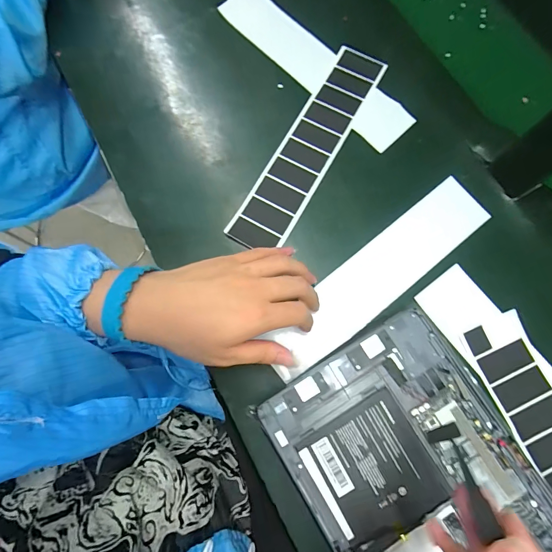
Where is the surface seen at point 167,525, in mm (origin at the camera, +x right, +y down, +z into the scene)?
(-81, 187, 253)

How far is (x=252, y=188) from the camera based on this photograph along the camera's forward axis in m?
0.355

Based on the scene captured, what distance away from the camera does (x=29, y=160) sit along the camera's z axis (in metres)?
0.576

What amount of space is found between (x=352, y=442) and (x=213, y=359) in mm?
133

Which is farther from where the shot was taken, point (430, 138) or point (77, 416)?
point (430, 138)

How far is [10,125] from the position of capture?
522 mm

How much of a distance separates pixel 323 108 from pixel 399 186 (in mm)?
123

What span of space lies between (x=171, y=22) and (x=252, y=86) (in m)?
0.132

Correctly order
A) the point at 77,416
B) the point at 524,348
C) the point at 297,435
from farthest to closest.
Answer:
the point at 524,348, the point at 297,435, the point at 77,416

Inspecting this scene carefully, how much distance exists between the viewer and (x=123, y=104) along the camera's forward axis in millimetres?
389

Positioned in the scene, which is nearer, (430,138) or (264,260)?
(264,260)

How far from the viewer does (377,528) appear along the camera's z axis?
26.0cm

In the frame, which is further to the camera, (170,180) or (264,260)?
(170,180)

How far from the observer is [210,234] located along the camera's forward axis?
1.135 feet

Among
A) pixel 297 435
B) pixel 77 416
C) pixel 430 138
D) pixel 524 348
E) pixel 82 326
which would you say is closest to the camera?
pixel 77 416

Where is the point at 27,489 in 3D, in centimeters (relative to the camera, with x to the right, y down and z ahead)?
(-12.6, 10.8, 17.0)

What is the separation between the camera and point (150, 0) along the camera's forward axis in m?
0.418

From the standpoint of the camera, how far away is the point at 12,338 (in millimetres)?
199

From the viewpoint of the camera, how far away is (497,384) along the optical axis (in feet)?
1.014

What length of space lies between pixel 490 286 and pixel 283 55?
37.8cm

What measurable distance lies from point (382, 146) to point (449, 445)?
0.296 m

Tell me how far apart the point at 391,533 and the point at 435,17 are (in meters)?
0.551

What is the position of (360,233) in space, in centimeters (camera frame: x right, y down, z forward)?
(8.6, -4.4, 34.4)
